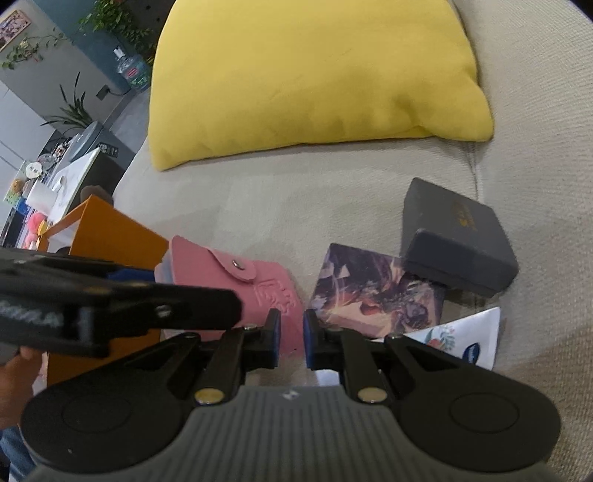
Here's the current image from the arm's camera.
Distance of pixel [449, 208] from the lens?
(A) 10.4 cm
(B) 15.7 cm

B

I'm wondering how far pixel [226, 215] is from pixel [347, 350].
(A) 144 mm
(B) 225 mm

B

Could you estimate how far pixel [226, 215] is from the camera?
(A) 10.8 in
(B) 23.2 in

A

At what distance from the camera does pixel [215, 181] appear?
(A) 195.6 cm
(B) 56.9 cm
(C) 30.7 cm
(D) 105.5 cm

C

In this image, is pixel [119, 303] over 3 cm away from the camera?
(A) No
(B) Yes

B

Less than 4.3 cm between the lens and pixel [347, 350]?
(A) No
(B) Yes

A

